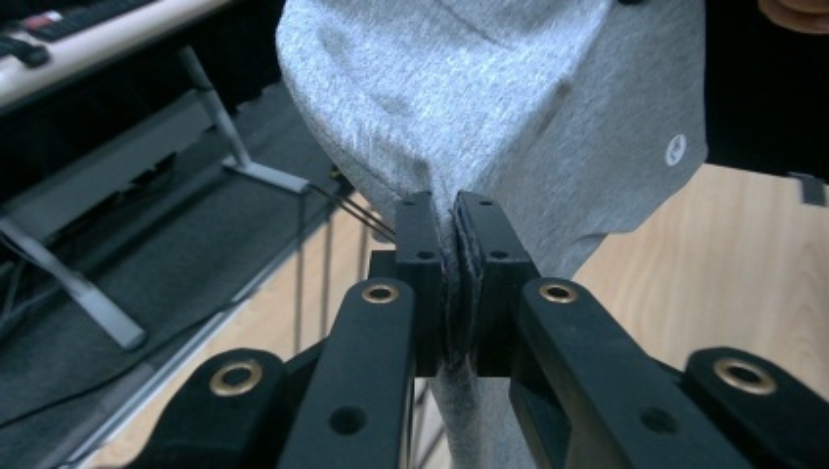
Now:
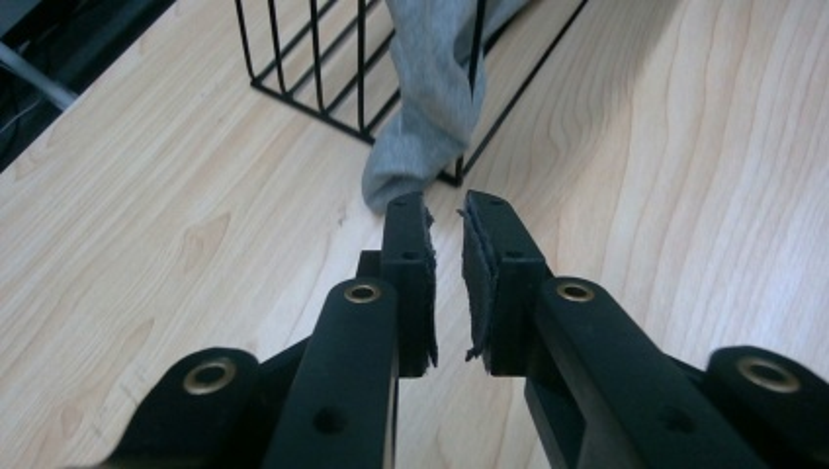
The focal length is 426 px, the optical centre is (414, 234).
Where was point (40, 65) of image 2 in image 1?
[64, 256]
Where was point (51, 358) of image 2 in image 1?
out of view
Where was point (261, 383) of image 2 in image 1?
on the gripper
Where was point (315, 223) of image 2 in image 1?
out of view
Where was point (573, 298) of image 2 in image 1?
on the gripper
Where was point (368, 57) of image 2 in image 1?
hidden
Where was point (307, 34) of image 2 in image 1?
hidden
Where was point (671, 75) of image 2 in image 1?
hidden
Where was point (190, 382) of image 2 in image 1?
on the gripper
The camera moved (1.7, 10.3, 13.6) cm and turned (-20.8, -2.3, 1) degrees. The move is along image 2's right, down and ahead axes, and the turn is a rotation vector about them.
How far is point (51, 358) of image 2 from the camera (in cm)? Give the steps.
Match in image 1: out of view, so can't triangulate
Estimated depth: about 22.3 cm
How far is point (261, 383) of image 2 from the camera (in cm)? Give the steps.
Match in image 1: it moves with the camera, so can't triangulate
Estimated depth: about 6.0 cm
